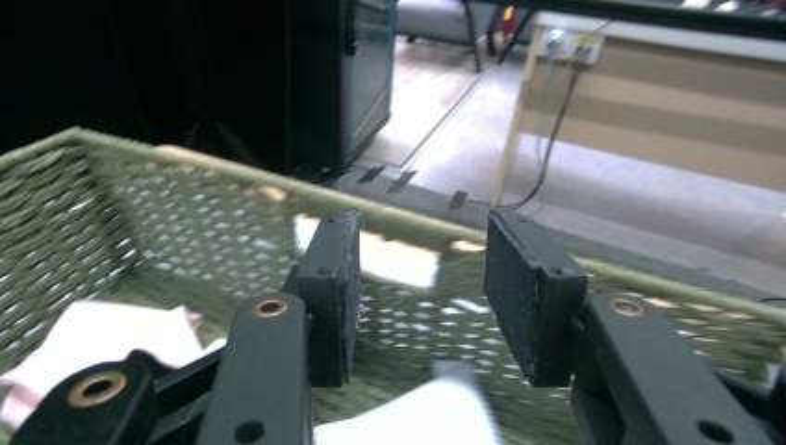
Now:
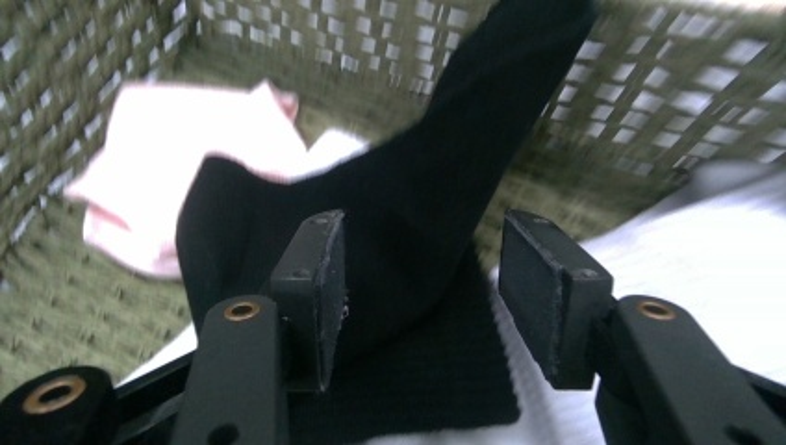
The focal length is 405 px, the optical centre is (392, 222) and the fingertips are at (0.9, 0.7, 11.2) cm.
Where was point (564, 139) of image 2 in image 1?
[369, 348]
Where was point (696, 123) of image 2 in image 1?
[426, 336]
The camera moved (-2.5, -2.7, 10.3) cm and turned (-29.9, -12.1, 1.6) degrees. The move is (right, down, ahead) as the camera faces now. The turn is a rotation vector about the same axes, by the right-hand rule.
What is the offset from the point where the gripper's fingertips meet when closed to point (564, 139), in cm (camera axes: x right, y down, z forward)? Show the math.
In image 1: (369, 348)
Lens distortion: small
With the camera's turn undone = (369, 348) rotated by (29.9, 12.1, -1.6) degrees = (457, 130)
Disparity in x = 457 - 564 = -107 px
Pixels from centre = 457 - 392 = 65 px
Depth = (focal length * move right - pixels from centre * move ahead) / disparity = (405 * (-2.5) - 65 * 10.3) / (-107) = (-1012.5 - 669.5) / (-107) = -1682 / (-107) = 15.7 cm
Right of the camera = (x - centre x) * depth / focal length = (564 - 392) * 15.7 / 405 = 6.7 cm
Down from the camera = (y - centre y) * depth / focal length = (139 - 222) * 15.7 / 405 = -3.2 cm
From the fingertips = (right, down, depth) - fingertips = (6.7, -3.2, 15.7) - (0.9, 0.7, 11.2) = (5.8, -3.9, 4.5) cm
Would the fingertips close on that exact spot? no
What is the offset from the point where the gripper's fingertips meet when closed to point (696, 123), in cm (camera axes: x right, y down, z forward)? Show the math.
In image 1: (426, 336)
Lens distortion: small
With the camera's turn undone = (426, 336) rotated by (29.9, 12.1, -1.6) degrees = (517, 117)
Disparity in x = 517 - 696 = -179 px
Pixels from centre = 517 - 392 = 125 px
Depth = (focal length * move right - pixels from centre * move ahead) / disparity = (405 * (-2.5) - 125 * 10.3) / (-179) = (-1012.5 - 1287.5) / (-179) = -2300 / (-179) = 12.8 cm
Right of the camera = (x - centre x) * depth / focal length = (696 - 392) * 12.8 / 405 = 9.6 cm
Down from the camera = (y - centre y) * depth / focal length = (123 - 222) * 12.8 / 405 = -3.1 cm
From the fingertips = (right, down, depth) - fingertips = (9.6, -3.1, 12.8) - (0.9, 0.7, 11.2) = (8.7, -3.8, 1.6) cm
Would the fingertips close on that exact spot? no
